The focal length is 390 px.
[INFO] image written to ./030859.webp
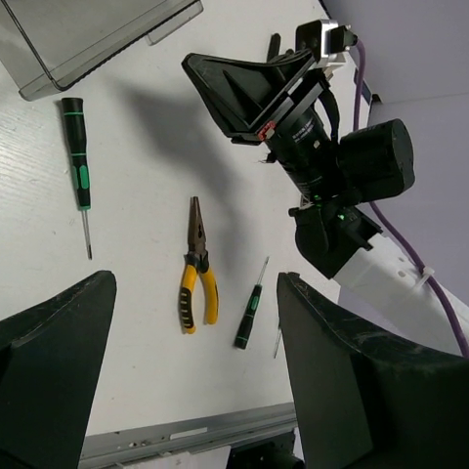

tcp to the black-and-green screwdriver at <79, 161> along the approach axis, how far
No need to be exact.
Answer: around 19 centimeters
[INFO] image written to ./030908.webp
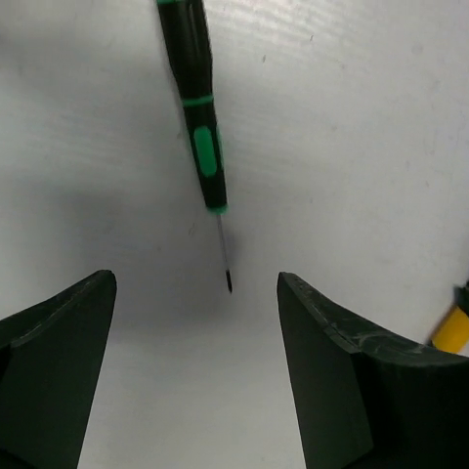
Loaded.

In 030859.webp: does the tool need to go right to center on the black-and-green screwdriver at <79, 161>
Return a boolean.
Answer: false
